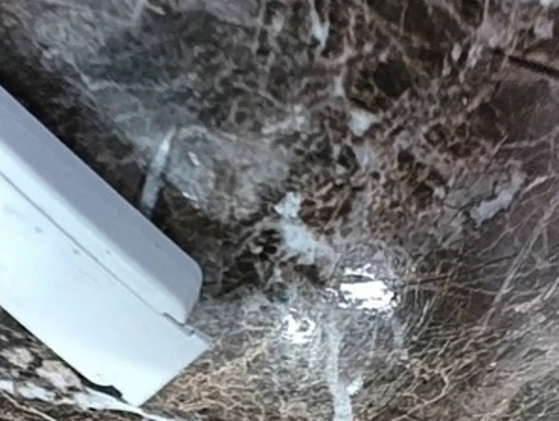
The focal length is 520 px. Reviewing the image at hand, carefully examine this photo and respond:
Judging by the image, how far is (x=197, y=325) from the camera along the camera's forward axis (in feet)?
0.431

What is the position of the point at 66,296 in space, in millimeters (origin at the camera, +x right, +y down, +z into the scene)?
(-45, 19, 104)

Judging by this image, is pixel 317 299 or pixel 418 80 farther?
pixel 317 299

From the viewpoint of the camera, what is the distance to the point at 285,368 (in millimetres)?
135

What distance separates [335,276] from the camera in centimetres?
12.4

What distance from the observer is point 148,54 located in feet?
0.349

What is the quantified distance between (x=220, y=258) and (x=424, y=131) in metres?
0.056

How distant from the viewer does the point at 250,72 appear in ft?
0.352

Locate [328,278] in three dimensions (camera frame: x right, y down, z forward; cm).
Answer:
(1.2, 1.6, 12.4)

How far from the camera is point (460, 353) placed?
0.430 feet

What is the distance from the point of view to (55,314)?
4.17 inches

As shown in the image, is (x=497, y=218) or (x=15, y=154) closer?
(x=15, y=154)

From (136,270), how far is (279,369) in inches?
2.10

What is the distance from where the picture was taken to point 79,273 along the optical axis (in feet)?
0.336

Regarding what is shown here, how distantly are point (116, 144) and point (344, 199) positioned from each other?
53 mm

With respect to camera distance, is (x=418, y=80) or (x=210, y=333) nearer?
(x=418, y=80)

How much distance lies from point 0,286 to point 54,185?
28mm

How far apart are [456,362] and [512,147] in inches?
2.30

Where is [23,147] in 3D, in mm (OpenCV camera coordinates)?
(-52, -13, 97)

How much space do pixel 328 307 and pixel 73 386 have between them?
8.0cm

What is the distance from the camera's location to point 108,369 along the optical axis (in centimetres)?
11.0
